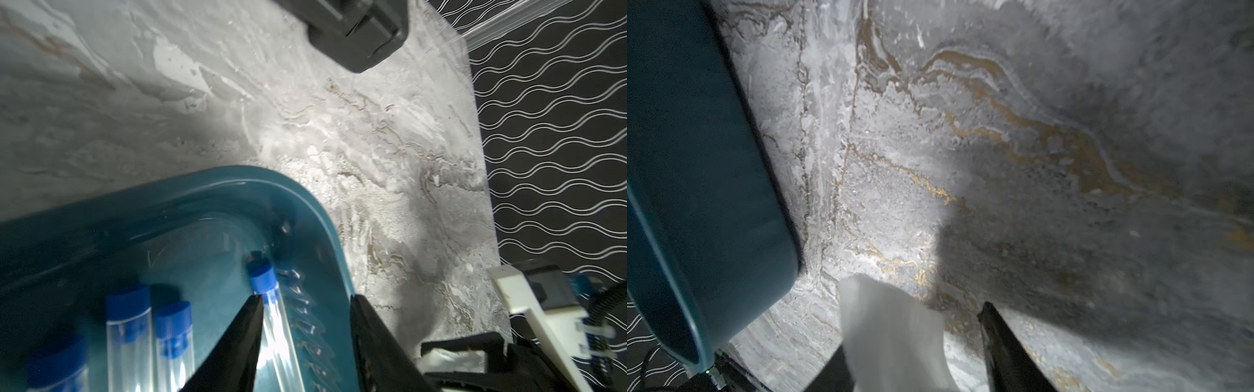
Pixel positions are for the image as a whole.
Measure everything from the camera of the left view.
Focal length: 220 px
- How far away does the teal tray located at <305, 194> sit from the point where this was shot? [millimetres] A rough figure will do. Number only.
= 97
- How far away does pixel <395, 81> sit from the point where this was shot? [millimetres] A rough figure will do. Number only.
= 294
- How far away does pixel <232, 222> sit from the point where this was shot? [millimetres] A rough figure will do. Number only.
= 133
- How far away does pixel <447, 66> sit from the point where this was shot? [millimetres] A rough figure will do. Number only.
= 435
